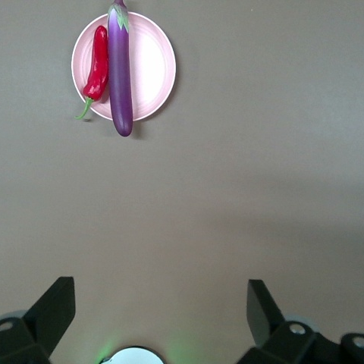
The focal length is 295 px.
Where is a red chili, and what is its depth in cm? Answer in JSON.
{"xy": [96, 72], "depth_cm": 53.9}
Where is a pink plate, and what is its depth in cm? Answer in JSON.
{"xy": [151, 68], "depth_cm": 56.2}
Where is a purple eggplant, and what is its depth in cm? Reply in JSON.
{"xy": [120, 72], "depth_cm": 52.5}
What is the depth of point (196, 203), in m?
0.62
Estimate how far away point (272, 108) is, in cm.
57.4
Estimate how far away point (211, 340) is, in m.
0.68
